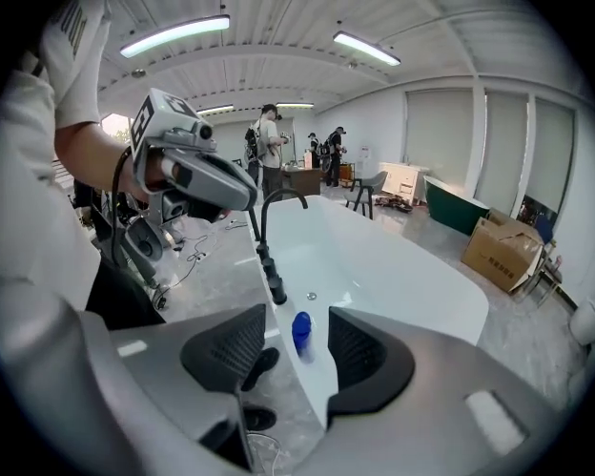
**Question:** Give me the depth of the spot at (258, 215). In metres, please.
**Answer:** Approximately 1.105m.

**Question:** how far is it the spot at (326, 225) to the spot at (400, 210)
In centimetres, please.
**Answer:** Approximately 215.6cm.

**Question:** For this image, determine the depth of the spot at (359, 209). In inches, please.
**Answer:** Approximately 95.7in.

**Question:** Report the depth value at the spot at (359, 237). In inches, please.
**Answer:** Approximately 36.8in.

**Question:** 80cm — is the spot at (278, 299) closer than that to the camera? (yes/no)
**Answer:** Yes.

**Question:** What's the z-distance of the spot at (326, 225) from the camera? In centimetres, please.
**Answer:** Approximately 126.9cm.

